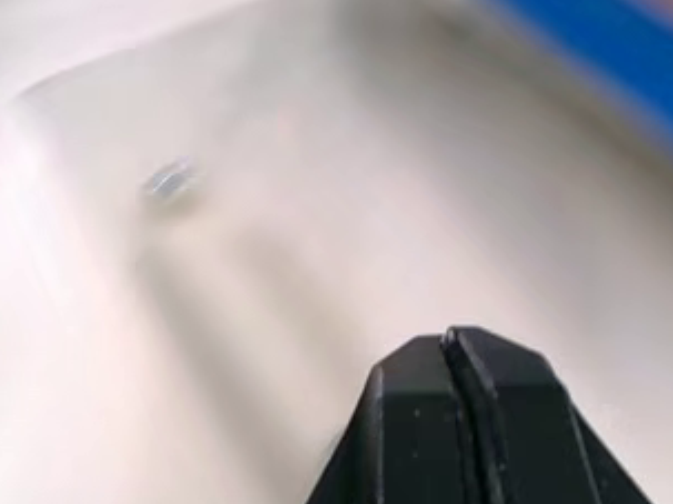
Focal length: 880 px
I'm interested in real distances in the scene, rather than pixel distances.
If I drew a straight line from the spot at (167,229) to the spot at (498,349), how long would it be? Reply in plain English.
About 21.1cm.

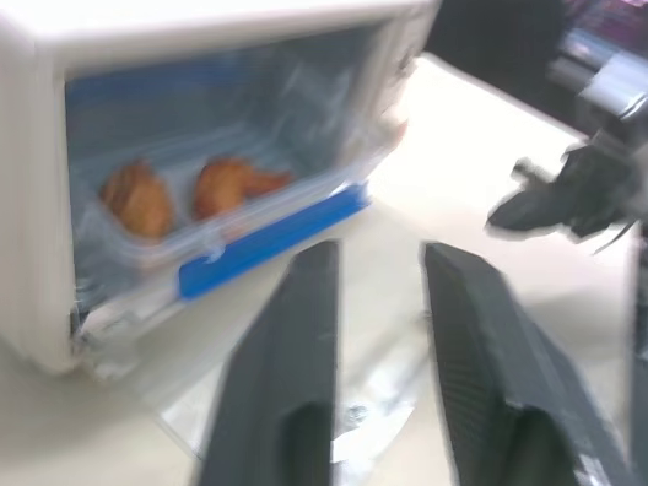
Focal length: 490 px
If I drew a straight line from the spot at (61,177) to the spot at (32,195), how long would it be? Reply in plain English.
About 1.2cm.

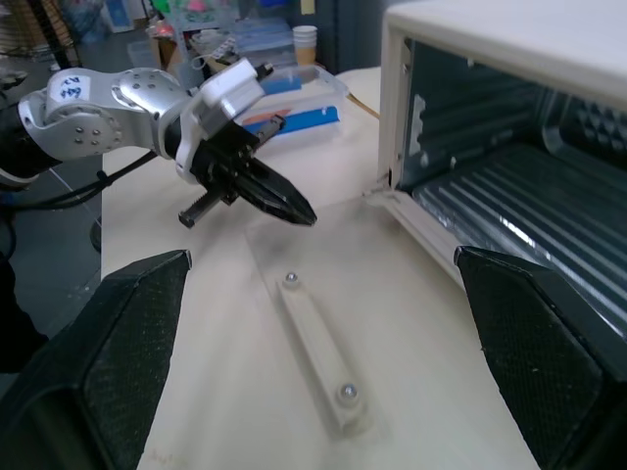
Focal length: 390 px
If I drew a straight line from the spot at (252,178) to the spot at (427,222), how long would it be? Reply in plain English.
About 14.9cm.

